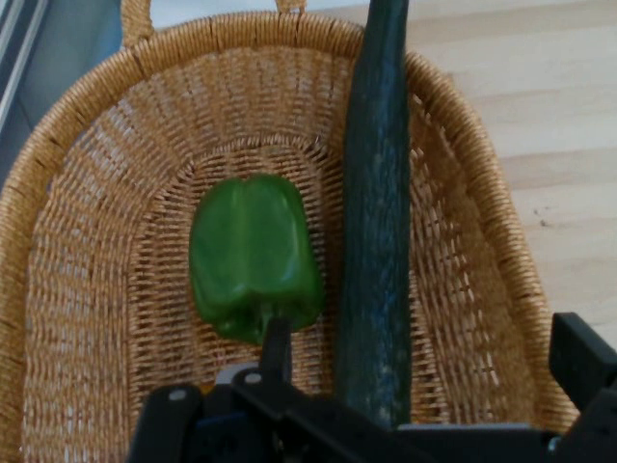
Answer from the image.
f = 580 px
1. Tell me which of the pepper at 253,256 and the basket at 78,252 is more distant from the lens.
The basket is the farther one.
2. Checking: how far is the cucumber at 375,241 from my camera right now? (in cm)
Depth: 29 cm.
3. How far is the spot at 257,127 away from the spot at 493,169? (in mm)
My estimate is 166 mm.
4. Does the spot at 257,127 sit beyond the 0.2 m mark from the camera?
yes
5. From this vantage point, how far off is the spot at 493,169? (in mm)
Roughly 289 mm from the viewpoint.
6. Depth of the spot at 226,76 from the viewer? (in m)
Depth: 0.37 m.
